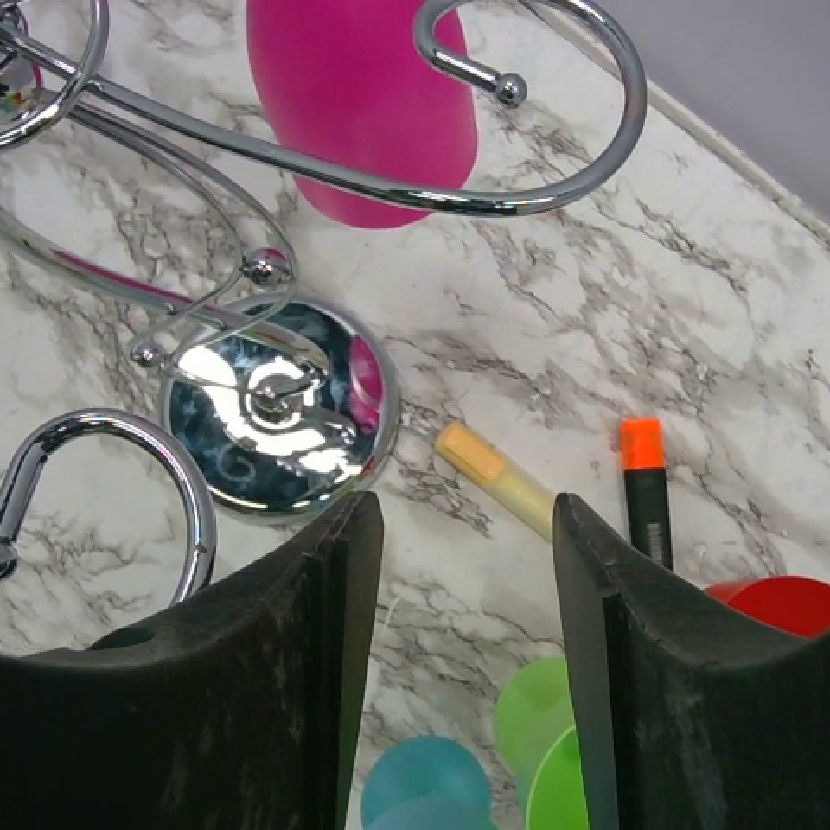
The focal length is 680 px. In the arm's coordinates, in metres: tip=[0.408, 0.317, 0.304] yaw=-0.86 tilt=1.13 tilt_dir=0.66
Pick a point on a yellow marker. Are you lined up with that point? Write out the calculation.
Yellow marker: pixel (459, 445)
Going straight down, the gripper lands at: (432, 569)
Error right in the picture: about 0.016 m
Error up in the picture: about 0.075 m
Picture right, in the arm's axes = (cos(yaw), sin(yaw)) = (cos(-0.86), sin(-0.86)) = (0.652, -0.758)
Picture up, in the arm's axes = (-sin(yaw), cos(yaw)) = (0.758, 0.652)
Move = error right * picture right + error up * picture up = 0.016 * (0.652, -0.758) + 0.075 * (0.758, 0.652) = (0.067, 0.037) m
New position = tip + move = (0.408, 0.317) + (0.067, 0.037) = (0.475, 0.354) m
Distance to move = sqrt(0.067^2 + 0.037^2) = 0.077 m
Lined up (within 0.02 m)? 0.077 >= 0.02, so no
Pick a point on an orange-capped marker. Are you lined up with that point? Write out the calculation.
Orange-capped marker: pixel (640, 436)
Going straight down, the gripper lands at: (432, 569)
Error right in the picture: about 0.133 m
Error up in the picture: about 0.083 m
Picture right, in the arm's axes = (cos(yaw), sin(yaw)) = (cos(-0.86), sin(-0.86)) = (0.652, -0.758)
Picture up, in the arm's axes = (-sin(yaw), cos(yaw)) = (0.758, 0.652)
Move = error right * picture right + error up * picture up = 0.133 * (0.652, -0.758) + 0.083 * (0.758, 0.652) = (0.150, -0.047) m
New position = tip + move = (0.408, 0.317) + (0.150, -0.047) = (0.558, 0.270) m
Distance to move = sqrt(0.150^2 + (-0.047)^2) = 0.157 m
Lined up (within 0.02 m)? 0.157 >= 0.02, so no
